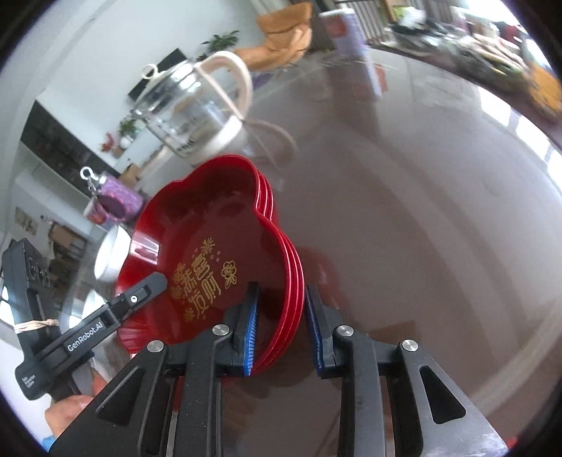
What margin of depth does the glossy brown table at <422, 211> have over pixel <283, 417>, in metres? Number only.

0.027

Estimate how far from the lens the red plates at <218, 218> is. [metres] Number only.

0.187

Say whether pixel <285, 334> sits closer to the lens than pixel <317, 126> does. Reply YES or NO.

YES

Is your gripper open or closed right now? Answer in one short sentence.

My gripper is open, with a gap between its black fingers.

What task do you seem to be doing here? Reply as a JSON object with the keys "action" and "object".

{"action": "gripping or handling", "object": "stack of red lobed dishes"}

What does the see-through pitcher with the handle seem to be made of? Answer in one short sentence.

It seems to be made of clear glass or plastic.

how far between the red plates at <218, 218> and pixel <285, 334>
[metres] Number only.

0.124

